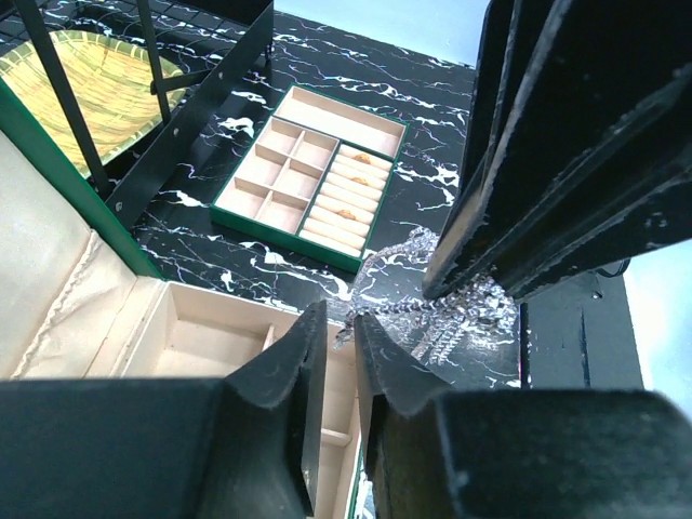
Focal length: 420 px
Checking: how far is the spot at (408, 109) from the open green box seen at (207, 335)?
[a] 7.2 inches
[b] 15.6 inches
b
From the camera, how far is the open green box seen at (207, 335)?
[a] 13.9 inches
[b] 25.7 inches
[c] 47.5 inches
a
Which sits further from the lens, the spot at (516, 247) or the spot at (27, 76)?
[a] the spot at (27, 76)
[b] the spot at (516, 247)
a
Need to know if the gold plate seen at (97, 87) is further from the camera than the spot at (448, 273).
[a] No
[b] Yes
b
